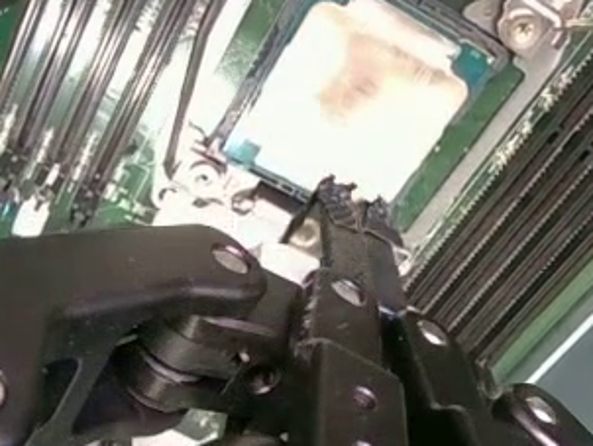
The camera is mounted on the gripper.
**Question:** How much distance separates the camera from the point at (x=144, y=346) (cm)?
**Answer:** 10.7 cm

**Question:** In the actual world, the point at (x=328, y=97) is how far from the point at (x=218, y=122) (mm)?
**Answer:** 28 mm

